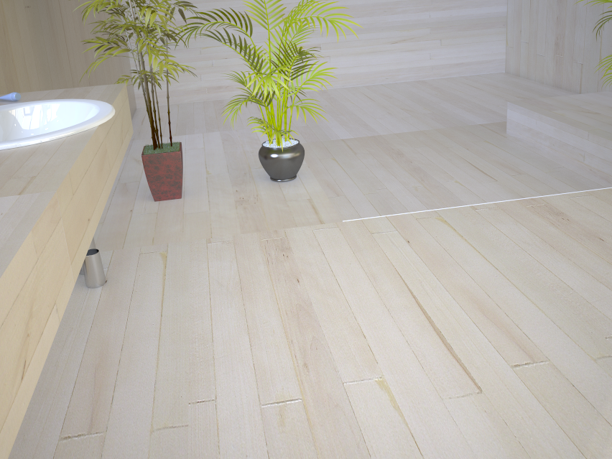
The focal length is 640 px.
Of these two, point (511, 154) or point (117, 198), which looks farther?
point (511, 154)

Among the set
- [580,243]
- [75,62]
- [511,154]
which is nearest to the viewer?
[580,243]

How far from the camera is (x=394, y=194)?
3994 millimetres

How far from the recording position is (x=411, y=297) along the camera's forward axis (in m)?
2.24

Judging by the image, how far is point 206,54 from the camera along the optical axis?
7.21 m

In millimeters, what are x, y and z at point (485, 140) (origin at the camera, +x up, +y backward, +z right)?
(705, -5014, 1418)

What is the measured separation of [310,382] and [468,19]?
267 inches

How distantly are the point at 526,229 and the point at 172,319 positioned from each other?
151cm

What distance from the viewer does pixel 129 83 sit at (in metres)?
6.85

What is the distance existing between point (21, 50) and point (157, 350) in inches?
64.7

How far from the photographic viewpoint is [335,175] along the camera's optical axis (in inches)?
174

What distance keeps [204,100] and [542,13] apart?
12.9 ft

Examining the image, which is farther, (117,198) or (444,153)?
(444,153)

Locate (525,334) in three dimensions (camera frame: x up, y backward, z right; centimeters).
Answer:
(-32, -198, 67)

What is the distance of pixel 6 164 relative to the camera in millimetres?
1247

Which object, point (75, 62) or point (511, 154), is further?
point (511, 154)

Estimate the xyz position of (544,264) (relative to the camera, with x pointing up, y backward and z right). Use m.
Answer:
(-0.13, -2.40, 0.89)

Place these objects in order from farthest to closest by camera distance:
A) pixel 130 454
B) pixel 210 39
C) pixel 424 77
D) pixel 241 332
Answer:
pixel 424 77, pixel 210 39, pixel 241 332, pixel 130 454

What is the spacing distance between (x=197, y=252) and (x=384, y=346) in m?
1.05

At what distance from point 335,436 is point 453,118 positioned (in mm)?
4615

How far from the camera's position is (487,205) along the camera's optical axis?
300 cm

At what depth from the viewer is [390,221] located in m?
2.88

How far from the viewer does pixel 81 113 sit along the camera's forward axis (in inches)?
70.5
